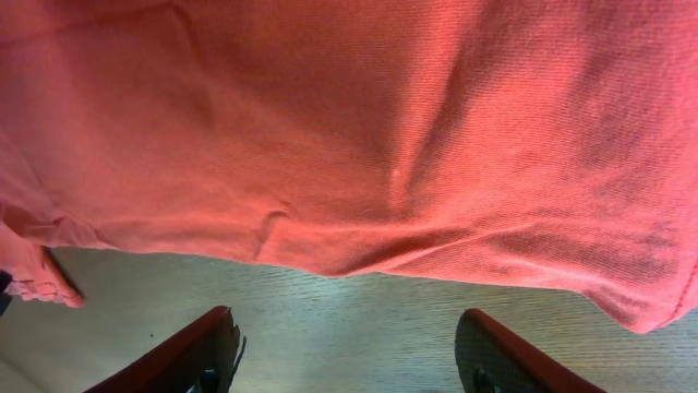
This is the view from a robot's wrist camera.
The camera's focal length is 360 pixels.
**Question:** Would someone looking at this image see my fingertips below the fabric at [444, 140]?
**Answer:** Yes.

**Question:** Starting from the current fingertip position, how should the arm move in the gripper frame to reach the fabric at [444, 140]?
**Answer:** Right 33 millimetres, up 39 millimetres and forward 43 millimetres.

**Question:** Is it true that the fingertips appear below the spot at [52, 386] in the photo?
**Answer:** No.

